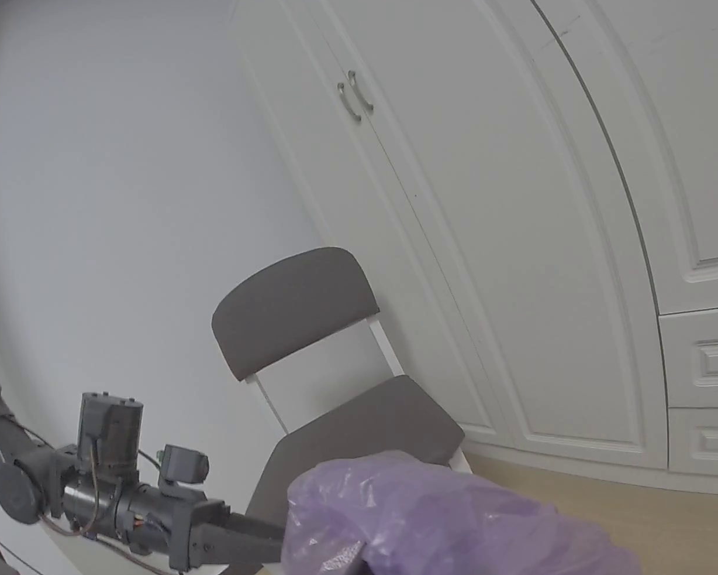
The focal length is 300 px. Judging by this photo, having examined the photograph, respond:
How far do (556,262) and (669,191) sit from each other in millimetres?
210

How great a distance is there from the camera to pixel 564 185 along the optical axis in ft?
1.285

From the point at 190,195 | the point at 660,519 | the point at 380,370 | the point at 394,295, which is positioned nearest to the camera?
the point at 660,519

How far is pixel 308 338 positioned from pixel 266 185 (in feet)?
2.269

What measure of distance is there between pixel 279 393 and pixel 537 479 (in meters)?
0.858

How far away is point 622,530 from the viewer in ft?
1.095

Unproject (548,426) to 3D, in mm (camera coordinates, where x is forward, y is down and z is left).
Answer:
(563, 313, -438)

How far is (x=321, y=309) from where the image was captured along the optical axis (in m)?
0.701

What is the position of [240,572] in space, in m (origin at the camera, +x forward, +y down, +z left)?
(0.722, 0.918, 0.457)

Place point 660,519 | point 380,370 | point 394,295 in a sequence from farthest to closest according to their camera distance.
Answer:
point 380,370 > point 394,295 > point 660,519

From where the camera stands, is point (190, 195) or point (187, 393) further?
point (190, 195)

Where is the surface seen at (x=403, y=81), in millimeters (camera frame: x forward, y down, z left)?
(541, -402, -70)

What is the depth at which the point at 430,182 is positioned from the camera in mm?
591

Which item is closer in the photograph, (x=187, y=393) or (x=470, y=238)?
(x=470, y=238)

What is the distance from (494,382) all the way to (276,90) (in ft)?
3.370

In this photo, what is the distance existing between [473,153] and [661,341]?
448 mm

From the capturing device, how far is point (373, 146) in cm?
66.8

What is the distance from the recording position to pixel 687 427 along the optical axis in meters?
0.296

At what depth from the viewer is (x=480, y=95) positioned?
1.448 ft

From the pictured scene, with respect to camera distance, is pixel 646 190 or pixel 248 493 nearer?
pixel 646 190

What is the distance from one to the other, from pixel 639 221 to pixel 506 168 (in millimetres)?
223

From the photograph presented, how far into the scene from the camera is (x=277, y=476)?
48.8 centimetres

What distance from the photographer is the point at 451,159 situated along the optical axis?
0.534 m
